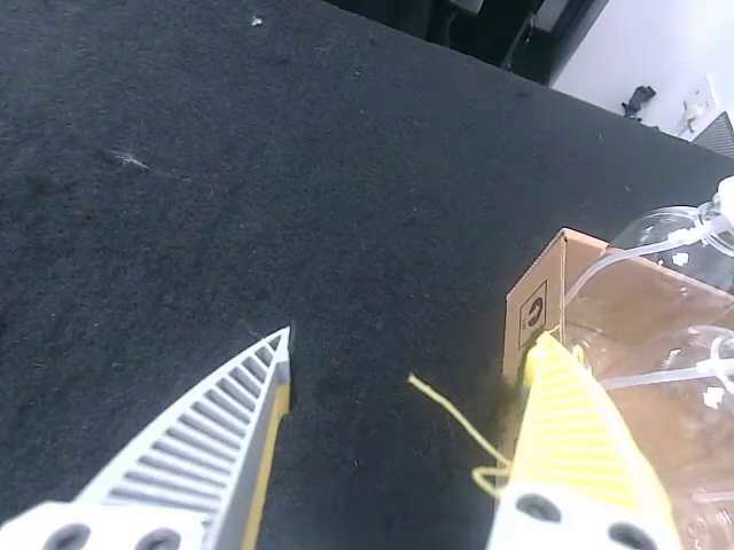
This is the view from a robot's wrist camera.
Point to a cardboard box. x=552, y=266
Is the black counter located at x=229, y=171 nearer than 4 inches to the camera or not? no
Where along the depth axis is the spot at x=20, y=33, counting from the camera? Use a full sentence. The camera sees the spot at x=20, y=33 at a depth of 10.5 inches.
